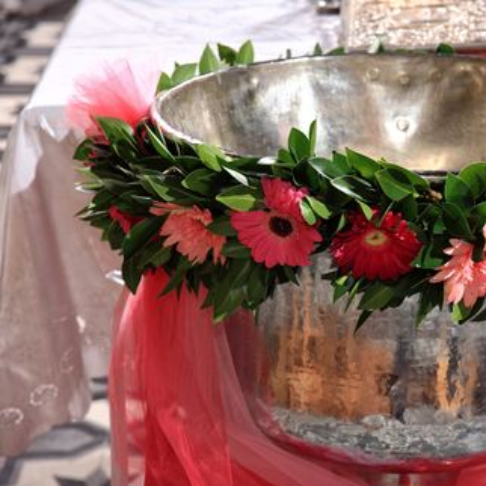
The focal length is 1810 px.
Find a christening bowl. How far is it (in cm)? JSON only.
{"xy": [393, 353], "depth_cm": 212.8}
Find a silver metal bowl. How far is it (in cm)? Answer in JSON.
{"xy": [397, 107], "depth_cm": 261.9}
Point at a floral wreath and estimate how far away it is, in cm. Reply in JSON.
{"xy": [400, 209], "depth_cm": 204.1}
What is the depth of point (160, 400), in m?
2.325
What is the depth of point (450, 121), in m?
2.628
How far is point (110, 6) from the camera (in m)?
3.256
